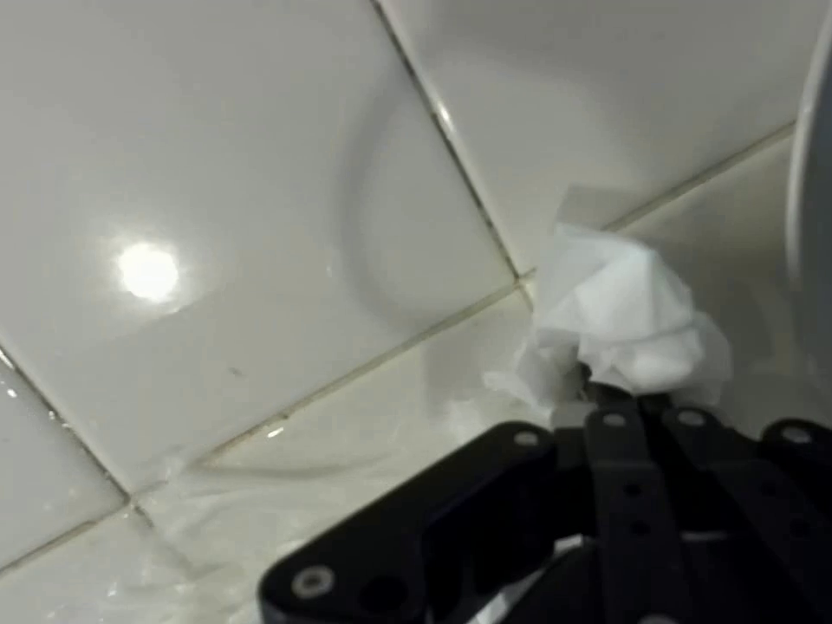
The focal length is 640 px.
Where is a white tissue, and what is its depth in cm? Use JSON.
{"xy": [620, 321], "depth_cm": 14.5}
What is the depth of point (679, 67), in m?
0.156
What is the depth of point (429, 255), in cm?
15.7
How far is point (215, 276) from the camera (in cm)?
14.9
